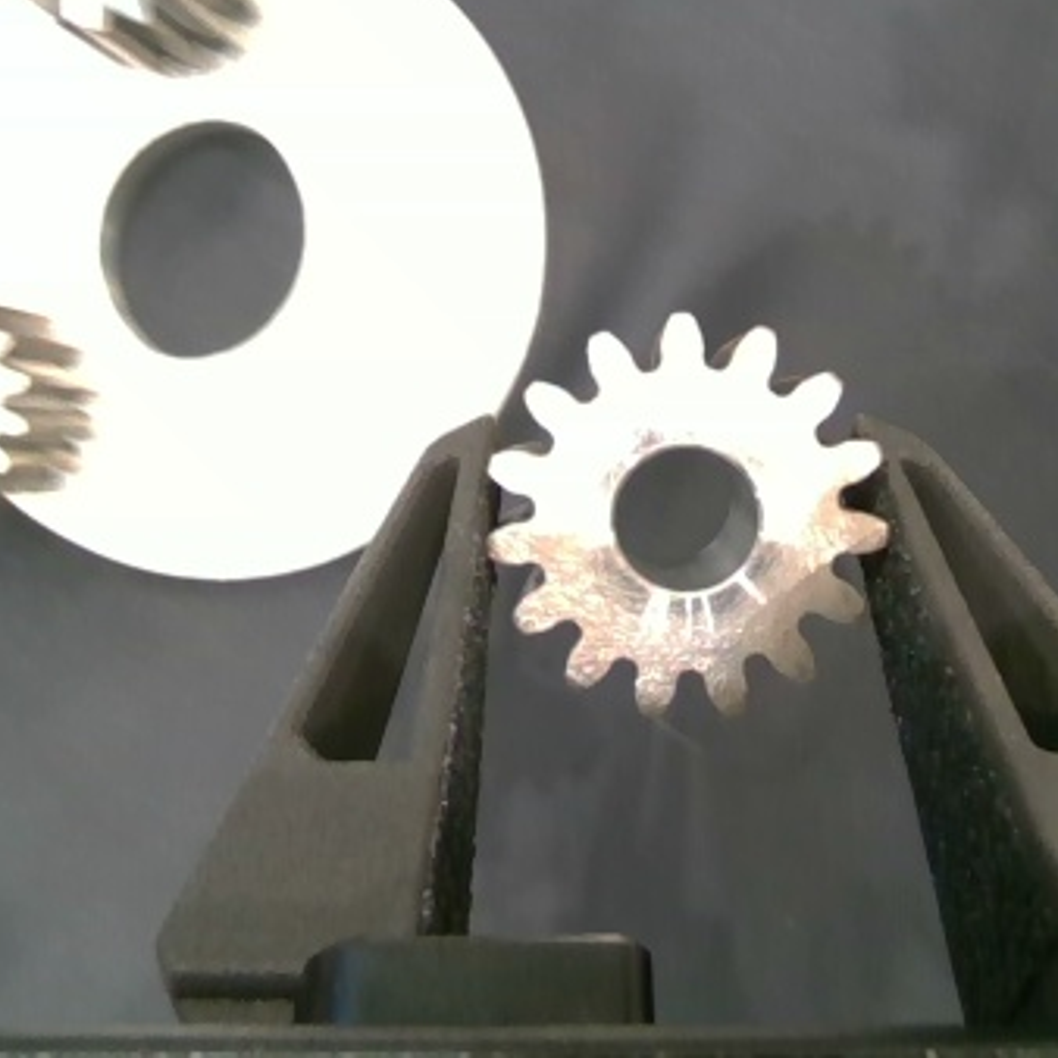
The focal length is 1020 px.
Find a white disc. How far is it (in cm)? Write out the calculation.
Position in the image: (261, 442)
Edge pixels: (186, 80), (284, 571)
Span in pixels = sqrt((284 - 186)**2 + (571 - 80)**2) = 501 px
Real span ~ 10.0 cm
Depth = focal length * real span / span in pixels = 1020 * 10.0 / 501 = 20.4 cm
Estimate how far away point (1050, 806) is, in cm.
7.1
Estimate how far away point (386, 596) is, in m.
0.092
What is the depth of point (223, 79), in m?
0.200
